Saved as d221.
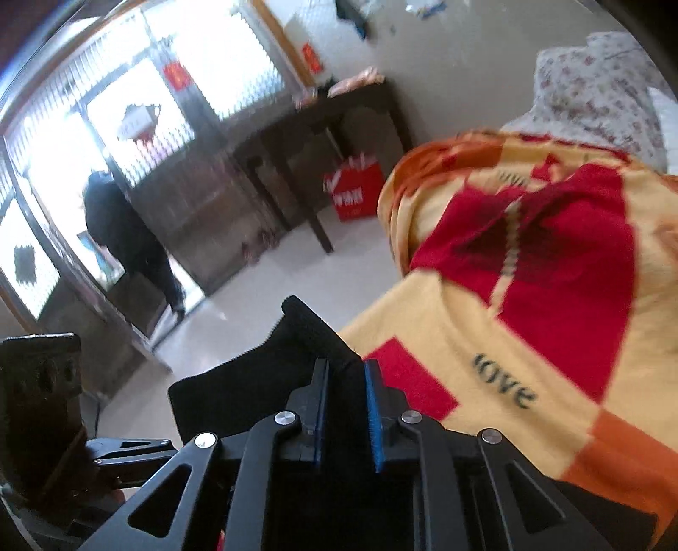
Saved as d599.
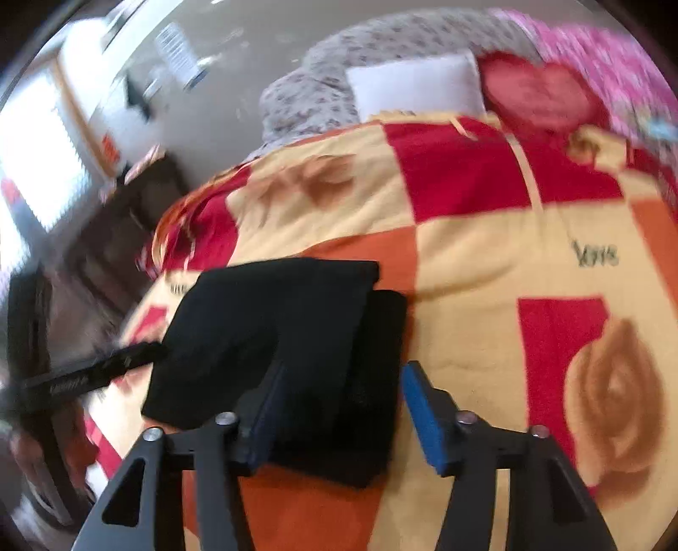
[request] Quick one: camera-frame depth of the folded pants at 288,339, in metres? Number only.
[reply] 0.16
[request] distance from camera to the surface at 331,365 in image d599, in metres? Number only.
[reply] 0.14
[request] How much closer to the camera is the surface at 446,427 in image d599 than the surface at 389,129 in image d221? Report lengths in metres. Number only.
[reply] 1.30
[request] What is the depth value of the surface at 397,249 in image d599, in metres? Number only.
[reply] 0.23
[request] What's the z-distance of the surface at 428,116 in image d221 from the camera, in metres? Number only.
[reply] 1.14
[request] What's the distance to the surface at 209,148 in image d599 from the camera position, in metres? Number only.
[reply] 1.25
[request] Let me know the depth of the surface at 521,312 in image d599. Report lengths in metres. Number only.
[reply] 0.16
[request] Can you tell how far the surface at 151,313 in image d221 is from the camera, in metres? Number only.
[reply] 1.95
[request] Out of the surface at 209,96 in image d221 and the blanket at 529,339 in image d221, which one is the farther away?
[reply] surface at 209,96 in image d221
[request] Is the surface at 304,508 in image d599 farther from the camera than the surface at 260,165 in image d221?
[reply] No.
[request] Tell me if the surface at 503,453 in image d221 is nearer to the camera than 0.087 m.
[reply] Yes.
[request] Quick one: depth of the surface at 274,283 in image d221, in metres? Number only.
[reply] 1.58
